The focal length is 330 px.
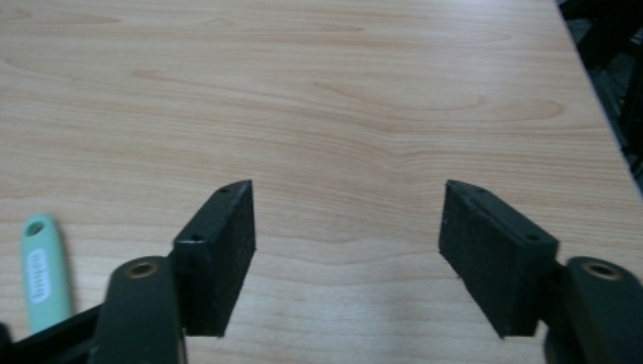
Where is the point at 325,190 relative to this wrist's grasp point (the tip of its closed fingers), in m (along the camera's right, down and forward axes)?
(-0.007, -0.002, 0.044)

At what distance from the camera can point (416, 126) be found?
17.6 centimetres

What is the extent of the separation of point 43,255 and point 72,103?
0.098 metres

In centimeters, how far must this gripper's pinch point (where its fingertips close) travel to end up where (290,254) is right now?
4.3

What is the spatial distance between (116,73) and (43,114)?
0.150ft

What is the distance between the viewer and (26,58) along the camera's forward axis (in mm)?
214

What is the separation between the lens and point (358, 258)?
5.48 inches

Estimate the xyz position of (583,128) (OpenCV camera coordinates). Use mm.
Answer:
(139, -28, 173)

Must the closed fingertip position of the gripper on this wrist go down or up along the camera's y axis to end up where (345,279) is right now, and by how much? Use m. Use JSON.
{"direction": "down", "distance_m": 0.034}

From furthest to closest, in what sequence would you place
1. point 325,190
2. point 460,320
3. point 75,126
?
point 75,126 → point 325,190 → point 460,320

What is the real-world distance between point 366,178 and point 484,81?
0.100 m

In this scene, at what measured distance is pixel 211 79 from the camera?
19.9cm

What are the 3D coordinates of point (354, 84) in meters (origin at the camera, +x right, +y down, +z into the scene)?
(0.020, -0.057, 0.194)

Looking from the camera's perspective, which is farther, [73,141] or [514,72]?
[514,72]

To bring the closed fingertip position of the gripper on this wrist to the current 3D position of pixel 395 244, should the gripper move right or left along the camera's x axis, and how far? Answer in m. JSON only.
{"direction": "right", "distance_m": 0.023}

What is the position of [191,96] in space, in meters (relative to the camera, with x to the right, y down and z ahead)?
(-0.076, -0.050, 0.192)

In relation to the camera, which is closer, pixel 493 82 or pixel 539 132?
pixel 539 132

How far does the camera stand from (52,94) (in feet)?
0.642

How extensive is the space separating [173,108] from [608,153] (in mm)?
232

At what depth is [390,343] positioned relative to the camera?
12.2 cm

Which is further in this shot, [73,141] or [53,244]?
[73,141]

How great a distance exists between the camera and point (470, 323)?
4.90 inches

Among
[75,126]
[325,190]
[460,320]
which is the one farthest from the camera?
[75,126]

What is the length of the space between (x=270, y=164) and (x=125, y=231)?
2.86 inches

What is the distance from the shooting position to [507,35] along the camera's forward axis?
0.708ft

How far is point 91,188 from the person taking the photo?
160 millimetres

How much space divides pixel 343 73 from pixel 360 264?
0.117 meters
